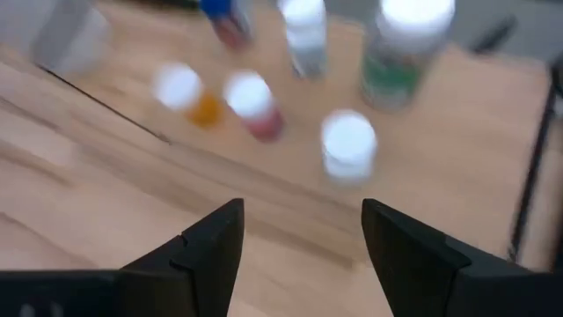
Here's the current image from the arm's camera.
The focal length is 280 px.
**Question:** left or right to line up w/ the white cap at <179, 86>?
**Answer:** left

**Question:** Fingers closer to the pink bottle at <247, 93> or the white-capped bottle at <297, 18>?
**Answer:** pink bottle

**Question:** From the fingertips, how far forward (along the gripper axis) is the white cap at <179, 86>? Give it in centimeters. Number only.
**Answer:** 19.1

**Question:** In the image, to point at the white cap at <179, 86>, up or down for the end effector?
**Answer:** up

